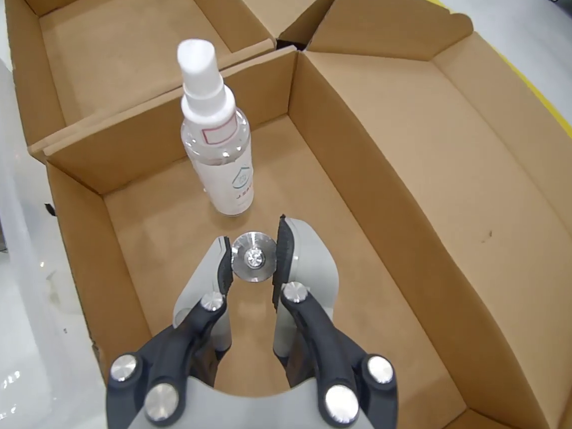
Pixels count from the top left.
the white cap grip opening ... 0.6 inches.
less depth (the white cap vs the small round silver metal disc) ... The white cap.
